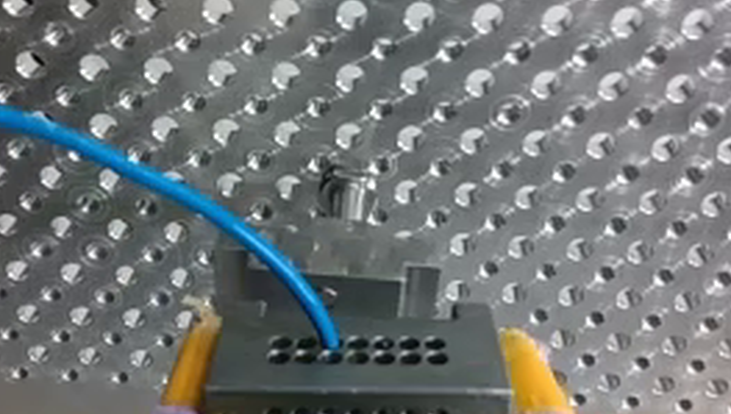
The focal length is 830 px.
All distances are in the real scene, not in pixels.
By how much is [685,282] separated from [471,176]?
88 mm

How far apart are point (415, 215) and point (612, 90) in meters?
0.075

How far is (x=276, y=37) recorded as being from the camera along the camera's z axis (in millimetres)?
256

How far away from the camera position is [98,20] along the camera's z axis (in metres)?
0.255

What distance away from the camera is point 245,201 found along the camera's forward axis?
11.28 inches

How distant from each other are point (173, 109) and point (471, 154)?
97mm

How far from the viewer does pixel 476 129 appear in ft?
0.883

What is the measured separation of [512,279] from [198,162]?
117 mm

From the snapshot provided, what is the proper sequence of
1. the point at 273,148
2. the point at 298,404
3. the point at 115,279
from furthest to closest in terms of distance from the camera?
the point at 115,279 > the point at 273,148 > the point at 298,404

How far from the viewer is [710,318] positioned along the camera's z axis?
1.005ft

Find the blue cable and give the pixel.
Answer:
(37, 126)

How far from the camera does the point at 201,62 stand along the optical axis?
0.261 meters

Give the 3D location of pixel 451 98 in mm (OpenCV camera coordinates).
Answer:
(27, -34, 264)

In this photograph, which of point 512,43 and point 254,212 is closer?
point 512,43

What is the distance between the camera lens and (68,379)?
0.334m

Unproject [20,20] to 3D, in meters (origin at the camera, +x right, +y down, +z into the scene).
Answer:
(-0.105, -0.057, 0.256)

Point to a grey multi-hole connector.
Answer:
(359, 370)

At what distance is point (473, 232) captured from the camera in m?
0.289

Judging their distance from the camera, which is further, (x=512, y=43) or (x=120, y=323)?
(x=120, y=323)
